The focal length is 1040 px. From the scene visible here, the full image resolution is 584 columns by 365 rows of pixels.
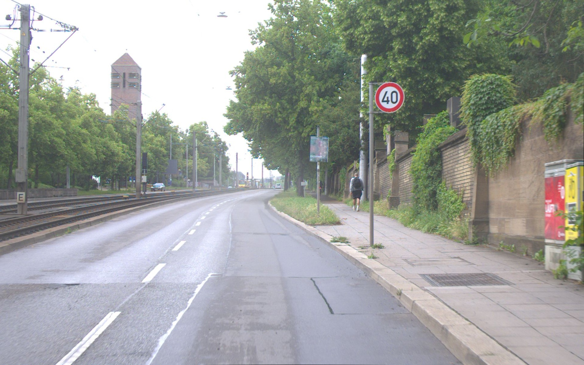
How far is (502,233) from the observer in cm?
1978

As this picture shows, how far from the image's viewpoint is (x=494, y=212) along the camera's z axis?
20344 mm

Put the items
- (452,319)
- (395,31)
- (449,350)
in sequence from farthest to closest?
(395,31)
(452,319)
(449,350)

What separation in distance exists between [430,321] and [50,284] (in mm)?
5653

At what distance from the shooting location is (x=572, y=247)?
12148 mm

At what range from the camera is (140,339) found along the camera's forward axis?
914cm

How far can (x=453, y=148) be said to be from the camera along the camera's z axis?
2648cm

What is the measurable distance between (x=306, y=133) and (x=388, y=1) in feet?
113

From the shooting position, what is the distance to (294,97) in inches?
3141

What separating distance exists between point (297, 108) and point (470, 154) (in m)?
54.9

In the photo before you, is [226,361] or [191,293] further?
[191,293]

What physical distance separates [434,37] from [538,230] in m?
24.7

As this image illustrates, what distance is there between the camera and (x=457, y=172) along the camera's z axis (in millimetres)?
25619

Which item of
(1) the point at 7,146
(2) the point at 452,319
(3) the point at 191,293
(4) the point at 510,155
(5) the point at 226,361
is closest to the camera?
(5) the point at 226,361

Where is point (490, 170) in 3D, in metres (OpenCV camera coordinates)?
(3.91, -0.16, 20.37)

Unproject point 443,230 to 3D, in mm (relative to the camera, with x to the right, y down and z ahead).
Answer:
(3596, 1210, 24524)

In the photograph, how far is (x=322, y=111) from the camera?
7581 centimetres

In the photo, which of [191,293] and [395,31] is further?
[395,31]

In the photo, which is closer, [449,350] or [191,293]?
[449,350]

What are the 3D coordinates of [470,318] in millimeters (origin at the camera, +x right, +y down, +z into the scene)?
(1682, 1294, 9708)

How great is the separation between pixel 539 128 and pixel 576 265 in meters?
3.55

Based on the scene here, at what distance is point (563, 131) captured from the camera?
14.8 m

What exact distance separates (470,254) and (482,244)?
2474 millimetres
